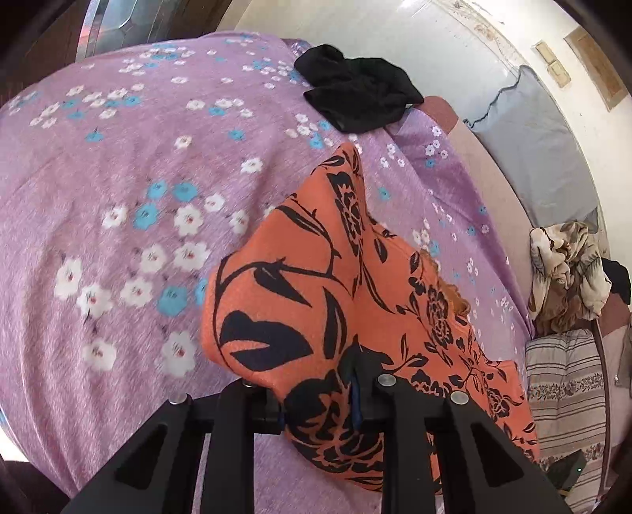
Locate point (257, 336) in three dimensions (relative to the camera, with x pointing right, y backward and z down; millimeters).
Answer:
(-18, -72, 20)

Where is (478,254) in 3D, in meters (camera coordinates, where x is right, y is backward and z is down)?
(0.411, -0.510, -0.046)

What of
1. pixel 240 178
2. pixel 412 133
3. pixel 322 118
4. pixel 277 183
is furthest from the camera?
pixel 412 133

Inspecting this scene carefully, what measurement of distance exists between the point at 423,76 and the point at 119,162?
0.850 meters

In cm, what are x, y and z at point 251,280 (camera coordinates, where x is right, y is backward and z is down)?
(-2.1, -7.9, 0.3)

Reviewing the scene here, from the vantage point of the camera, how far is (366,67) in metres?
0.454

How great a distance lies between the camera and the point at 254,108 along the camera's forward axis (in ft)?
0.892

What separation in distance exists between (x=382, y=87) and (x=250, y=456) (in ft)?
2.231

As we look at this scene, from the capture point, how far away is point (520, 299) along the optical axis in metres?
0.536

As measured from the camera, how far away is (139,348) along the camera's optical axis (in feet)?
0.336

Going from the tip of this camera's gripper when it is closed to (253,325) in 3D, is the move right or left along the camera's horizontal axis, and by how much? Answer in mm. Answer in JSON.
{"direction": "left", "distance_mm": 19}

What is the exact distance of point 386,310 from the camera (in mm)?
173

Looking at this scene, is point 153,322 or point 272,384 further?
point 153,322

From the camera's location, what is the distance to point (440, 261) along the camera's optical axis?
0.375 meters

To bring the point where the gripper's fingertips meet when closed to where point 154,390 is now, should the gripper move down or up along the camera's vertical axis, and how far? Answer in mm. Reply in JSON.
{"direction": "down", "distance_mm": 28}

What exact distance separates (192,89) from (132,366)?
329 millimetres

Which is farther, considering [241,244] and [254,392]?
[241,244]

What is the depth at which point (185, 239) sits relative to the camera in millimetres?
148

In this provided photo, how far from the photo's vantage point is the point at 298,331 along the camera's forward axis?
0.075 m

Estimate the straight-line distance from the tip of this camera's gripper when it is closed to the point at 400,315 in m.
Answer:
0.081

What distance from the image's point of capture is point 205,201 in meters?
0.170

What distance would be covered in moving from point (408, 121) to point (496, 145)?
0.994 ft

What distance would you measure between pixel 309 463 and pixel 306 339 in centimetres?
11.6

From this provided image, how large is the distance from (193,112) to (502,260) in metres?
0.724

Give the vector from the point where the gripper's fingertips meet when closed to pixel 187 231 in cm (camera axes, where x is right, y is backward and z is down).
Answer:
(-8.9, -2.1, -6.3)

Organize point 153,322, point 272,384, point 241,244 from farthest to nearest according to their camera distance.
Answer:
point 241,244
point 153,322
point 272,384

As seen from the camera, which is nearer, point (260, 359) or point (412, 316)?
point (260, 359)
